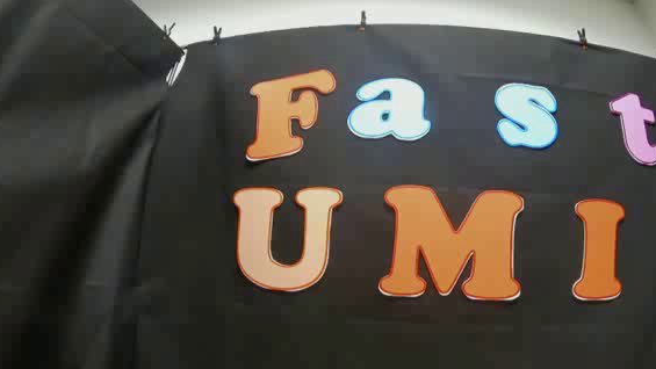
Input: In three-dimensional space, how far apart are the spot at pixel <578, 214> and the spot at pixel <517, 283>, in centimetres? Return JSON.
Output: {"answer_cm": 27.8}
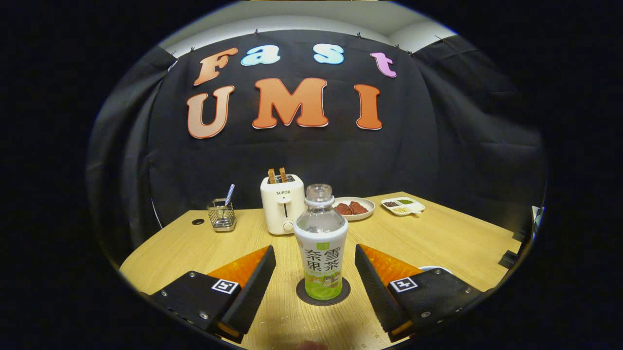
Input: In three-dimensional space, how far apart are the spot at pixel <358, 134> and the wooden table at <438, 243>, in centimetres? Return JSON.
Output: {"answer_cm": 62.5}
